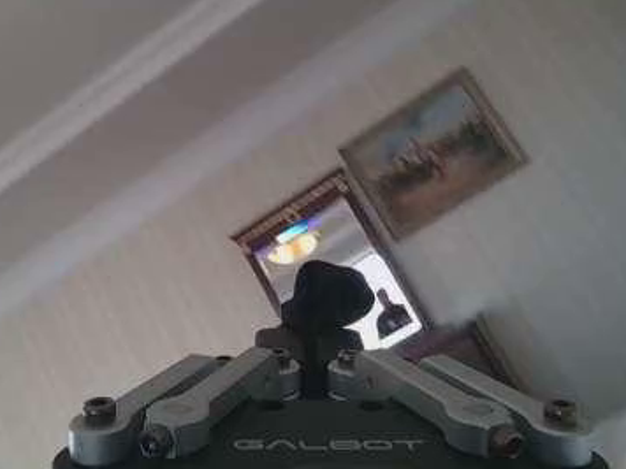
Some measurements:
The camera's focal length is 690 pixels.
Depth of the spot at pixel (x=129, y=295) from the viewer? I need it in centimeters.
405.3 centimeters.

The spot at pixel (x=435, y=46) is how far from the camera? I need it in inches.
142.9 inches.

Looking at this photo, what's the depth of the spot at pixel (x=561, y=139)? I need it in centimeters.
344.7 centimeters.

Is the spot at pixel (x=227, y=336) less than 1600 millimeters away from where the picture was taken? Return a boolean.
False

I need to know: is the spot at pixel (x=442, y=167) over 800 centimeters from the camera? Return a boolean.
False

